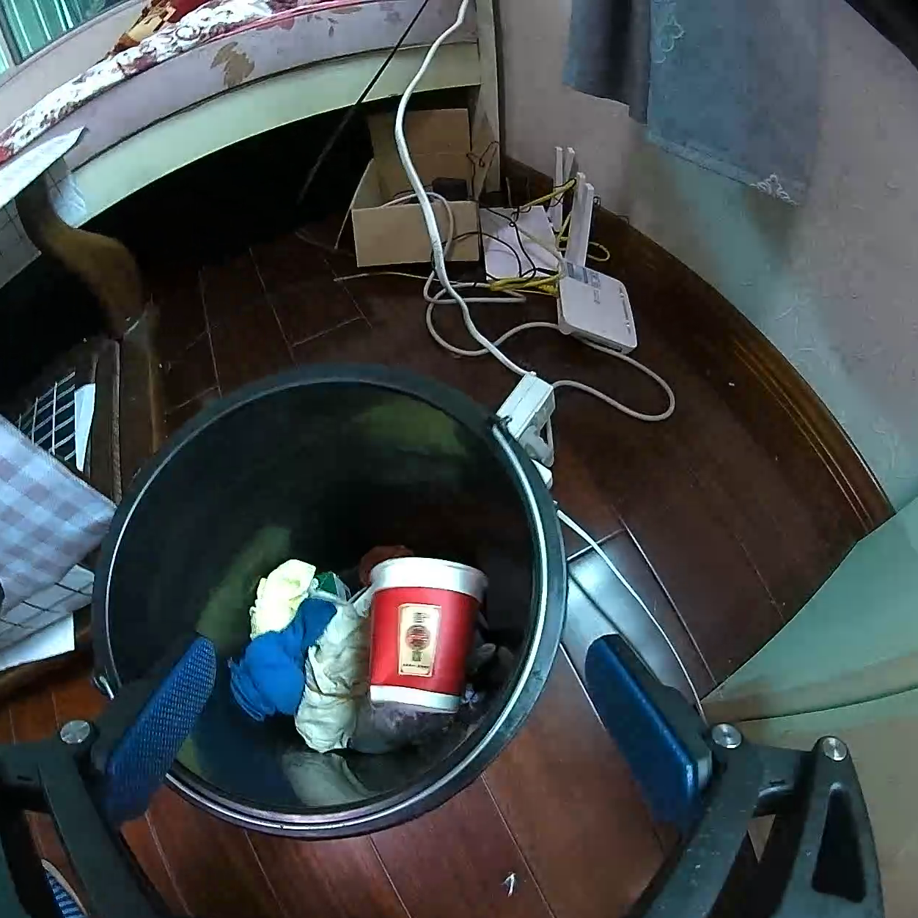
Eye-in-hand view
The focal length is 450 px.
Q: Can you tell me if the red paper cup near x=424, y=607 is narrow enough for a gripper that opens to 2.9 centimeters?
A: No.
Q: Which horizontal direction must the black round trash bin near x=319, y=465 itself travel to be centred in the picture?
A: right
Q: To place the red paper cup near x=424, y=607 at the black round trash bin near x=319, y=465, would a person move it down or up in the picture?
A: up
Q: Quick one: is the cardboard box near x=388, y=236 farther from the lens than the red paper cup near x=424, y=607, or closer?
A: farther
Q: Please state how far the black round trash bin near x=319, y=465 has to travel left/right, up/down and forward/back, in directions relative to the camera, to get to the cardboard box near x=388, y=236. I need it in cm.
A: 4.0 to the right / 38.7 up / 29.4 forward
